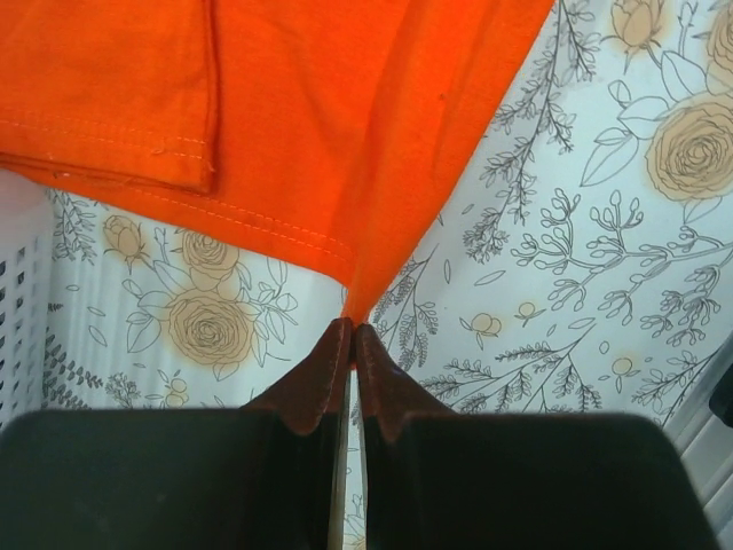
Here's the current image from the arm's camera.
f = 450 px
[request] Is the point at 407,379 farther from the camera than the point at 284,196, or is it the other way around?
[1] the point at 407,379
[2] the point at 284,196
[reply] 2
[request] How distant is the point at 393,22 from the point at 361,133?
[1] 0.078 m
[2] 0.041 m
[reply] 2
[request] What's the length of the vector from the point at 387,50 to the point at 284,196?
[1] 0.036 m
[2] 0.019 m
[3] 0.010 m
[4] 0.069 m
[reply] 4
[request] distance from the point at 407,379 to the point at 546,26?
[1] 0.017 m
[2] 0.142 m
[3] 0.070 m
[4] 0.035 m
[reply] 2
